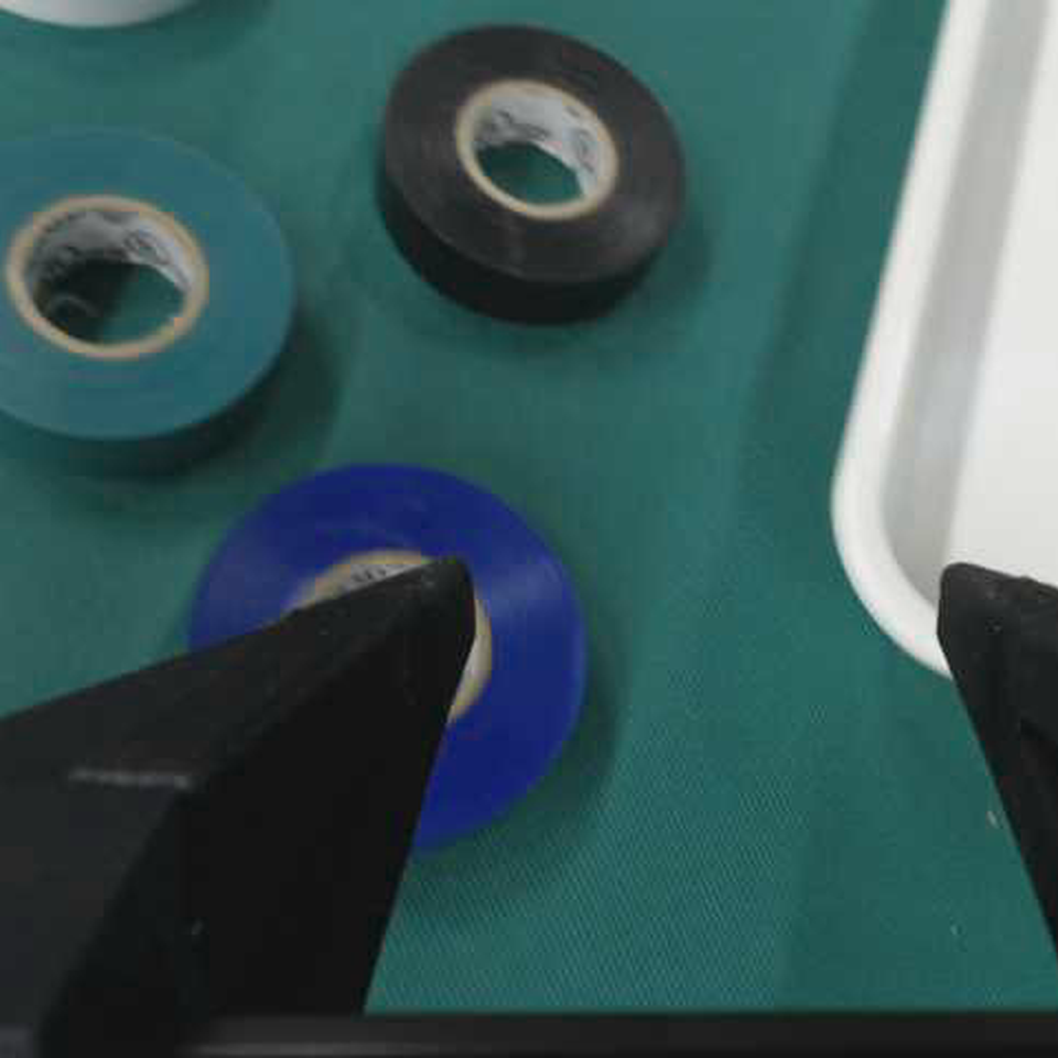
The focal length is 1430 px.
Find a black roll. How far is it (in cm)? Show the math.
Pixel: (514, 258)
Edges: (381, 164), (684, 185)
Apparent size = √((684 − 381)² + (185 − 164)²) = 304 px
True size ≈ 7.0 cm
Depth = focal length × true size ÷ apparent size = 1430 × 7.0 ÷ 304 = 32.9 cm
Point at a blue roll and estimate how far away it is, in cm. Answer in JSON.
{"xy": [62, 199], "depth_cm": 28.9}
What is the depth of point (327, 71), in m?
0.34
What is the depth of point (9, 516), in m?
0.28
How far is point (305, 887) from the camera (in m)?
0.12
